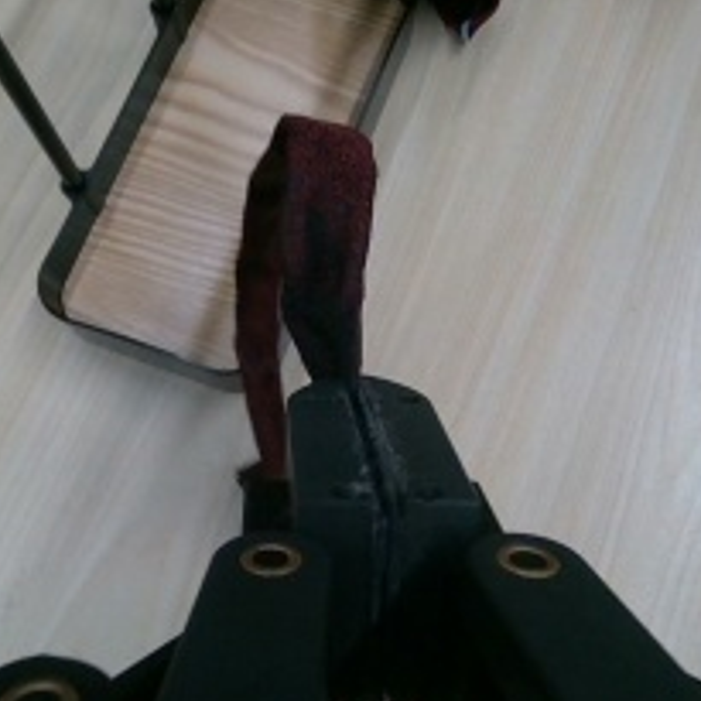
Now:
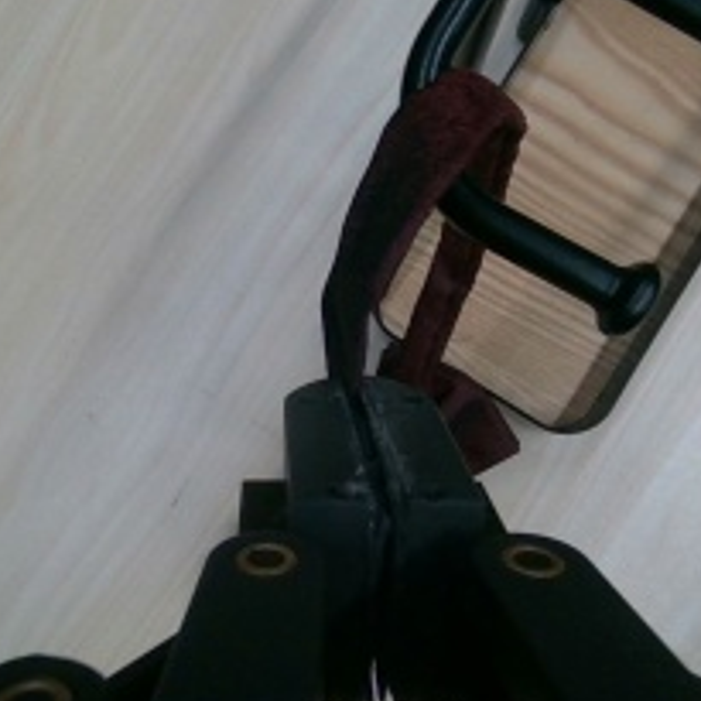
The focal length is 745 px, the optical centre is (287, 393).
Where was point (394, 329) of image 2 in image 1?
[79, 320]
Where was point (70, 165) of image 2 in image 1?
out of view
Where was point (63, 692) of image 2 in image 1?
on the gripper
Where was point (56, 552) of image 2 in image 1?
out of view
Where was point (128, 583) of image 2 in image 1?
out of view
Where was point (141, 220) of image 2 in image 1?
out of view
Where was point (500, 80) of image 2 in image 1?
[149, 91]
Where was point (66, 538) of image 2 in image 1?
out of view
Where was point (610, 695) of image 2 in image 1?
on the gripper
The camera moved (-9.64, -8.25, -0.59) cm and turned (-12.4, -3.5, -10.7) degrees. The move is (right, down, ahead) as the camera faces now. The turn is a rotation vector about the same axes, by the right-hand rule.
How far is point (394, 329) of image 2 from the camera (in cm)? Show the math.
Same point in image 1: (79, 320)
Lens distortion: small
With the camera's turn undone = (79, 320) rotated by (12.4, 3.5, 10.7) degrees = (151, 119)
Disparity in x = 151 - 394 = -243 px
Pixels from centre = 151 - 287 = -136 px
Depth = (focal length * move right - pixels from centre * move ahead) / disparity = (745 * (-9.64) - (-136) * (-0.59)) / (-243) = (-7181.8 - 80.24) / (-243) = -7262.04 / (-243) = 29.9 cm
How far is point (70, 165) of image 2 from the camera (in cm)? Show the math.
Same point in image 1: out of view, so can't triangulate
Depth by eye ~ 33.2 cm
